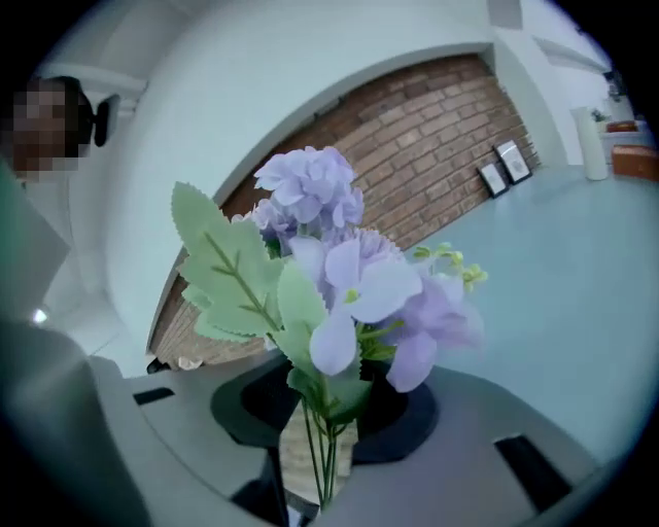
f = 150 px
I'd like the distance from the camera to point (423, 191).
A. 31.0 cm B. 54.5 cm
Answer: B
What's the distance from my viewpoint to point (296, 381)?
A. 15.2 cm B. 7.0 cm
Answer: B
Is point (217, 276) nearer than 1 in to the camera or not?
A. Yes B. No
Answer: B
